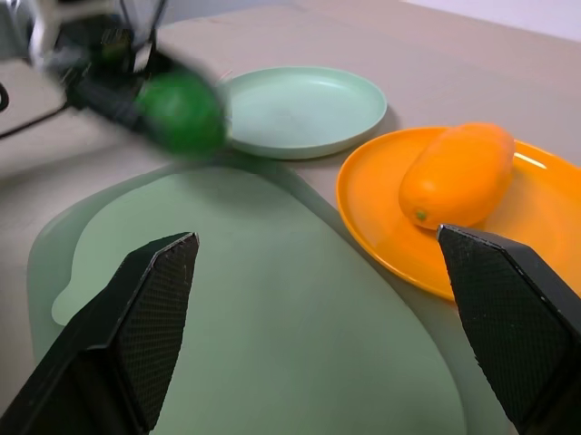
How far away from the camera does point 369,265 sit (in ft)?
0.748

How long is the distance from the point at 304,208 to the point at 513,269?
0.669 ft

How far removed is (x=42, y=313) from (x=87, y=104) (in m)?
0.135

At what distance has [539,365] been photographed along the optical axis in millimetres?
63

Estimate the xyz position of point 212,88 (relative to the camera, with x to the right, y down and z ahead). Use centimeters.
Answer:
(-4.5, -8.0, 22.1)

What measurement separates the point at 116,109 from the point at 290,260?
14.6cm

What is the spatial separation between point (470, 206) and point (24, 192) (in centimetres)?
34.6

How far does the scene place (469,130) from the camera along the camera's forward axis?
0.806 feet

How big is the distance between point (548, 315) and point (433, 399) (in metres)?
0.129

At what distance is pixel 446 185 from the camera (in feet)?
0.712

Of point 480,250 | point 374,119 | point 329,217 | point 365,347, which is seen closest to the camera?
point 480,250

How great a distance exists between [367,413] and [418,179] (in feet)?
0.456

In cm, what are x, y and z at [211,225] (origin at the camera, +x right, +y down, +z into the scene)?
(-5.5, 0.6, 26.5)

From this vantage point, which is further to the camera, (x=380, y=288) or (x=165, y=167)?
(x=165, y=167)

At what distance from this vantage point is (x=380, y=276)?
8.71 inches

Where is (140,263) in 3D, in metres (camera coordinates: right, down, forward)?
(-0.030, 0.009, 0.073)

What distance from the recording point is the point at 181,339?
8.6 centimetres

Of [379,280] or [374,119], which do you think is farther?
[374,119]

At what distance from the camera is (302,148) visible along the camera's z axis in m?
0.298

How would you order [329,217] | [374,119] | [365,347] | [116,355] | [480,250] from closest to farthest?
[116,355] → [480,250] → [365,347] → [329,217] → [374,119]

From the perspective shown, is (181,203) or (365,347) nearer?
(365,347)

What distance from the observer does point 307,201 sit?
27.7 centimetres

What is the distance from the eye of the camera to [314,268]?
230mm
